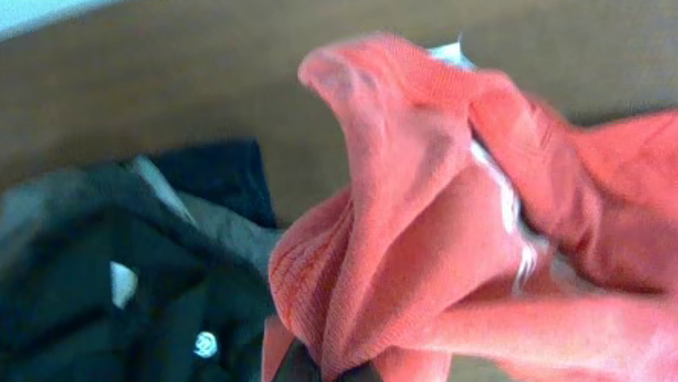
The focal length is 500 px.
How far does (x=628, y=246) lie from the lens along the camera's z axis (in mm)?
375

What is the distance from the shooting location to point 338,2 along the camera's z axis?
19.38 inches

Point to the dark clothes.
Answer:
[135, 317]

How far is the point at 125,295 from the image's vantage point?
0.374m

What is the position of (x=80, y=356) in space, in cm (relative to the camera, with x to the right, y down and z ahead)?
(-18.2, 11.6, 34.6)

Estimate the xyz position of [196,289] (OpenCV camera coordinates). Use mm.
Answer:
(-101, 70, 352)

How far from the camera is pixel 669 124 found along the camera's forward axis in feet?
1.334

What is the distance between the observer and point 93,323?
35.5 centimetres

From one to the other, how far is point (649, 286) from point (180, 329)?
0.343 metres

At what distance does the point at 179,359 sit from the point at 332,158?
0.726ft

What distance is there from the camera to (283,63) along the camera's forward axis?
0.493 metres

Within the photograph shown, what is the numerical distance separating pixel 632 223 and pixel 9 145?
610 mm

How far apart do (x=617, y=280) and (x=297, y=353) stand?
14.27 inches

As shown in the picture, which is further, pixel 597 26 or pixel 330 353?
pixel 597 26

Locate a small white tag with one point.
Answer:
(452, 51)

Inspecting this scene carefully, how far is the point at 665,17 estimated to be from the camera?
1.436 feet

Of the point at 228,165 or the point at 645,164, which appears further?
the point at 228,165

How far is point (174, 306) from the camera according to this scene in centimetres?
34.8

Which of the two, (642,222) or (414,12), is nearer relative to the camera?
(642,222)
